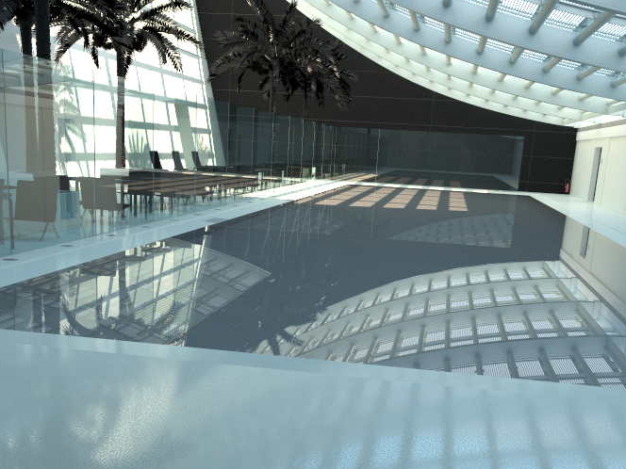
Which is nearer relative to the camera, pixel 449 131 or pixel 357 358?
pixel 357 358

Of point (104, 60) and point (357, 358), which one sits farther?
point (104, 60)

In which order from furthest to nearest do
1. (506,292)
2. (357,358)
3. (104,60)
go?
1. (104,60)
2. (506,292)
3. (357,358)

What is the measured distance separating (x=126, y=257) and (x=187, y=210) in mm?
7123

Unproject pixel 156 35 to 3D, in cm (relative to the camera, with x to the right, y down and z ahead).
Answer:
(-460, -575, 2560)

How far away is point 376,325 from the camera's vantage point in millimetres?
8331

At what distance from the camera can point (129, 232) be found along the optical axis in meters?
15.0

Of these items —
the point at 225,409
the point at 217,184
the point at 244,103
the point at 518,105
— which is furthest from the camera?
the point at 244,103

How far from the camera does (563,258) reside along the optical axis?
1513cm

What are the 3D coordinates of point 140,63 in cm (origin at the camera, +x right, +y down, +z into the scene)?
(-700, -681, 3514)

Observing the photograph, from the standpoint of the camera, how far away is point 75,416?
193 inches

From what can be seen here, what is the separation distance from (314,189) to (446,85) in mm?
7779

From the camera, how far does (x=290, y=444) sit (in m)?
4.64

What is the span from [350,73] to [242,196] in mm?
18320

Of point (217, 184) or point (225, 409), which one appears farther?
point (217, 184)

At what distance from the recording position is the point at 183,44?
1632 inches

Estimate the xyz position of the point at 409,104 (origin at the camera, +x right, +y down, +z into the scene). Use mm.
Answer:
(4891, -6466, 43660)

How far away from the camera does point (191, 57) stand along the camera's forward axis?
42.5m

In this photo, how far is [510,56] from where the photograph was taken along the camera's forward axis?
24592 mm

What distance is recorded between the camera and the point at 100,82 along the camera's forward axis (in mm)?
14211

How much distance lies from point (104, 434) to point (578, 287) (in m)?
8.64

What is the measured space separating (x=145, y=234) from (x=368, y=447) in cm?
1086

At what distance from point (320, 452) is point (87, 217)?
399 inches
